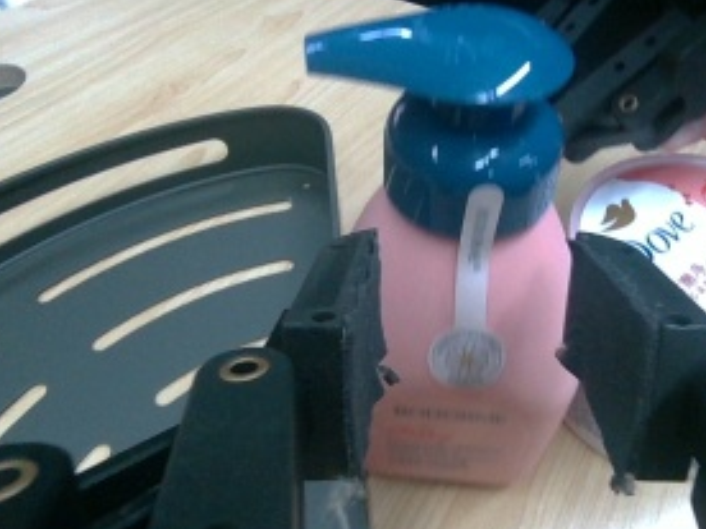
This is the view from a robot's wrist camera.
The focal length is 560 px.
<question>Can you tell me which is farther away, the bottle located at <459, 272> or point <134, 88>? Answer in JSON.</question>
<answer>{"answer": "point <134, 88>"}</answer>
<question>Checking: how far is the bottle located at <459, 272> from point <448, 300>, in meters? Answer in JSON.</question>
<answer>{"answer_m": 0.009}</answer>
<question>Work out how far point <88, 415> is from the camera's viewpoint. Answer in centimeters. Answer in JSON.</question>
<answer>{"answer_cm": 21.9}</answer>
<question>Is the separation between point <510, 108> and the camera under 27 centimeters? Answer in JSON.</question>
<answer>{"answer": true}</answer>
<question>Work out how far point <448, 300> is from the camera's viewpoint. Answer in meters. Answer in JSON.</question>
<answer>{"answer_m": 0.135}</answer>
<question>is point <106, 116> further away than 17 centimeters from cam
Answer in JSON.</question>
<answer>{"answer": true}</answer>
